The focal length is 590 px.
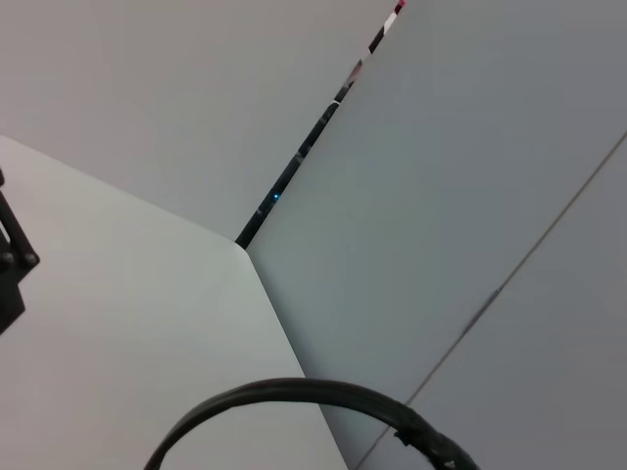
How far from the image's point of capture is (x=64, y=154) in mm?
703

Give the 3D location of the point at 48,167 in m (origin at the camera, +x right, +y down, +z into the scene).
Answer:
(-0.306, -0.077, 0.676)

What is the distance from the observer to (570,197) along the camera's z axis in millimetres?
473

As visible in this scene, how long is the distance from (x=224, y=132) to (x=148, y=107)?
0.097 m

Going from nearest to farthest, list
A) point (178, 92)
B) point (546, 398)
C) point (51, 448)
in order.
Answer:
point (51, 448) → point (546, 398) → point (178, 92)

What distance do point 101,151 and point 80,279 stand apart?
0.804ft

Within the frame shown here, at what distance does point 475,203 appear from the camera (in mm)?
547

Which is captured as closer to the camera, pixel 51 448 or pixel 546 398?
pixel 51 448

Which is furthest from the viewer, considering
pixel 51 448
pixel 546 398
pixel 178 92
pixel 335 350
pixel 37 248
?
pixel 178 92

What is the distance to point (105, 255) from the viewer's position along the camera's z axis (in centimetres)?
58.5

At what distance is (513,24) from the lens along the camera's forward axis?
1.941 ft

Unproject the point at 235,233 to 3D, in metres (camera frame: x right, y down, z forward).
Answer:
(-0.119, -0.004, 0.835)

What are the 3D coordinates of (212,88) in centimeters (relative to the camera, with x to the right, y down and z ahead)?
(-13.0, -17.8, 71.7)

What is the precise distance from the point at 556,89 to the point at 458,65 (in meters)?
0.139

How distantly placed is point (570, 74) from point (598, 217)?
0.142 metres

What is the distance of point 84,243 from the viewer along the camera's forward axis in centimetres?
57.9

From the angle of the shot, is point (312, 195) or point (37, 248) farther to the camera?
point (312, 195)

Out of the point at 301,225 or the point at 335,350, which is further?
the point at 301,225

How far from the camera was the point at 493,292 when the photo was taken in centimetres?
49.7

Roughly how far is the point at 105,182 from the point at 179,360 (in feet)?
1.054

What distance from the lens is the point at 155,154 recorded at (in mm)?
738

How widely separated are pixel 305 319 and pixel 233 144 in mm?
247

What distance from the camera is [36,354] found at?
409 millimetres
